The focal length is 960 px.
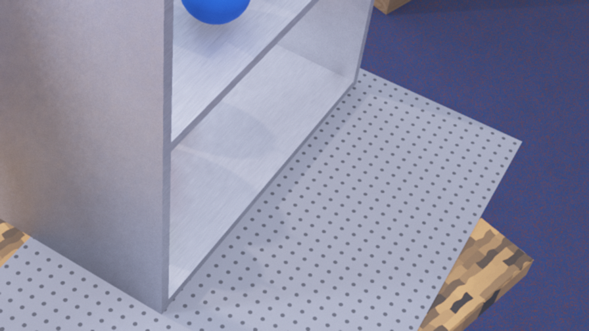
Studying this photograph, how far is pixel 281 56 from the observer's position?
1.076m

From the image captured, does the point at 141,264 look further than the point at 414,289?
No

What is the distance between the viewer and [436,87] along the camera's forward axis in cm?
229.4

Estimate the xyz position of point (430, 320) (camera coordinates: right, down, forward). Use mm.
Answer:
(124, 142, 877)

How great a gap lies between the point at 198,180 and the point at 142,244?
0.166 meters

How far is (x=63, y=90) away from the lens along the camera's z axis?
0.706 metres

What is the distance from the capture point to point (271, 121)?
100.7 centimetres

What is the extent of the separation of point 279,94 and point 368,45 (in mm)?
1365

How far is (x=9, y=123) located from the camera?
77.8cm

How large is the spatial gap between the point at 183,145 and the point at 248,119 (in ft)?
0.256

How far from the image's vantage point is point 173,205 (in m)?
0.920

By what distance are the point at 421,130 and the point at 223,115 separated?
214mm

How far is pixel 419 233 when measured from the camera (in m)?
0.943

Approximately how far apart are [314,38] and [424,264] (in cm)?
28.9

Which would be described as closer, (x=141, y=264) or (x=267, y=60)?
(x=141, y=264)

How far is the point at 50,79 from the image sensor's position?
706 mm

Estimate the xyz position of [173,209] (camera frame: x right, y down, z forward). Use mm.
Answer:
(-116, 42, 916)

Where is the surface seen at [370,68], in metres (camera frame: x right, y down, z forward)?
(0.183, -0.234, 2.313)

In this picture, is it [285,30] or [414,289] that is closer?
[285,30]

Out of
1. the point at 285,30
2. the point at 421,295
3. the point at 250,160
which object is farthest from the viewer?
the point at 250,160

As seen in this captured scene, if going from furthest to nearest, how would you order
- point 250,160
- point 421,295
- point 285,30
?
point 250,160 → point 421,295 → point 285,30

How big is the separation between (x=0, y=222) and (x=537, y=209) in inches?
56.00

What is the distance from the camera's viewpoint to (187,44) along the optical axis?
2.512 ft
